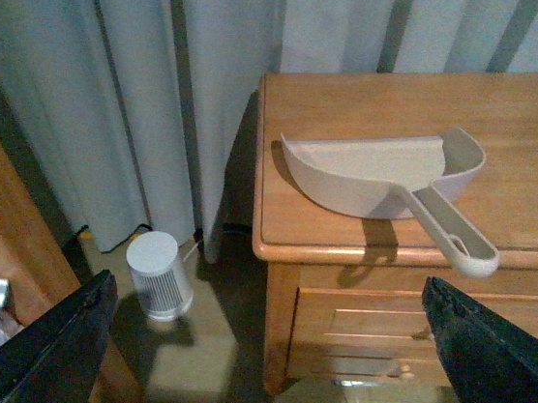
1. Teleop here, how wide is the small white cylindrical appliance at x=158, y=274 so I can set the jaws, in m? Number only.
0.108
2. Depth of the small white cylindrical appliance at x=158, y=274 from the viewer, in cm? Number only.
78.0
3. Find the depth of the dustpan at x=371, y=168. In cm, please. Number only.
48.2
